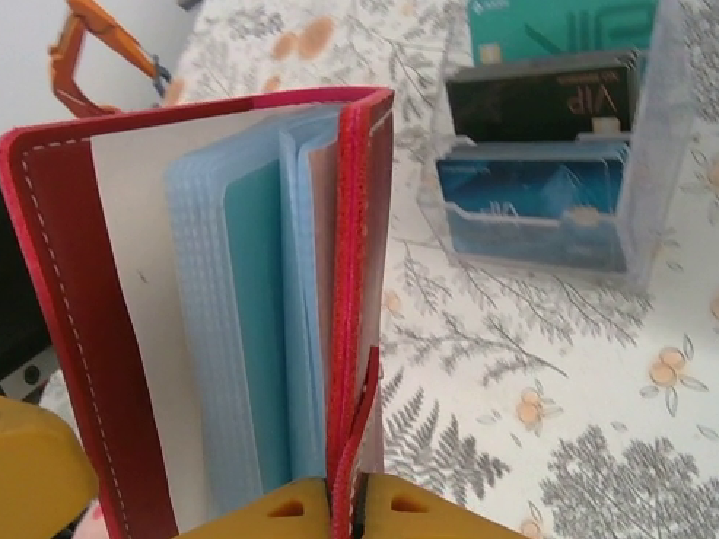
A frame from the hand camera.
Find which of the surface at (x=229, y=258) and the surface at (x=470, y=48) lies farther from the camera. surface at (x=470, y=48)
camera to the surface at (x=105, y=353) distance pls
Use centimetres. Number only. 10
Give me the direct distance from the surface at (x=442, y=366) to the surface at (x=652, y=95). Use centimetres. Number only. 16
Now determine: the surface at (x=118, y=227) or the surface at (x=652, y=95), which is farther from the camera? surface at (x=652, y=95)
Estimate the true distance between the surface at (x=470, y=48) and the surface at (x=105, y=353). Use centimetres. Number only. 25
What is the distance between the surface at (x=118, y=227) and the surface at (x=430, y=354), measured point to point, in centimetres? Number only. 24
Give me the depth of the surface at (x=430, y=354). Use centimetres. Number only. 32
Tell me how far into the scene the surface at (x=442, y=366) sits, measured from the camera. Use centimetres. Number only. 31
